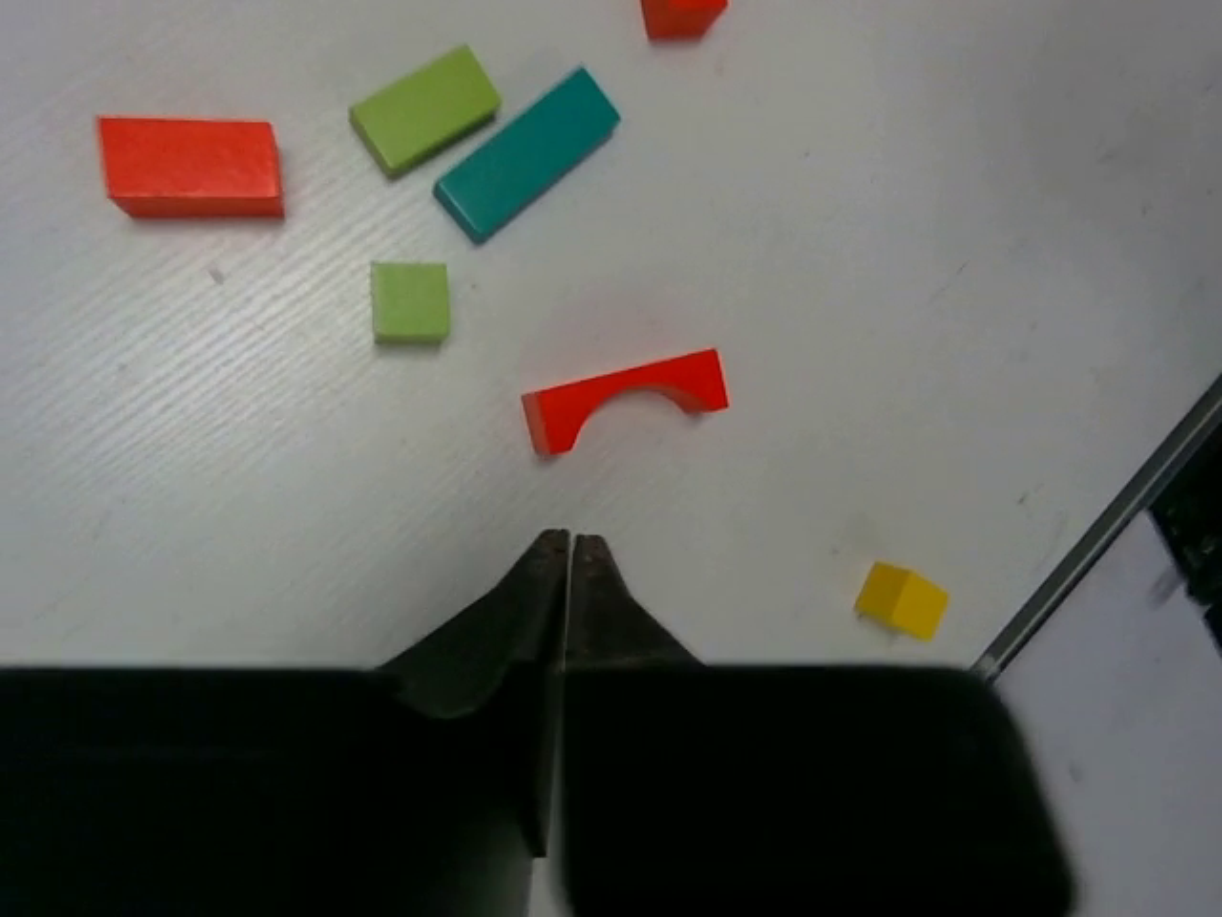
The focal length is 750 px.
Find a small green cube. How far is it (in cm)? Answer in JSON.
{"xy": [409, 291], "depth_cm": 25.7}
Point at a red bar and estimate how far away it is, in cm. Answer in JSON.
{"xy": [167, 167], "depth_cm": 23.3}
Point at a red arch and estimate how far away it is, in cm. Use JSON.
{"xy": [690, 381], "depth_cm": 29.0}
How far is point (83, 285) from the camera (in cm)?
24.7
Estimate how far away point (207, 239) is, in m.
0.258
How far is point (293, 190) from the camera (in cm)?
26.6
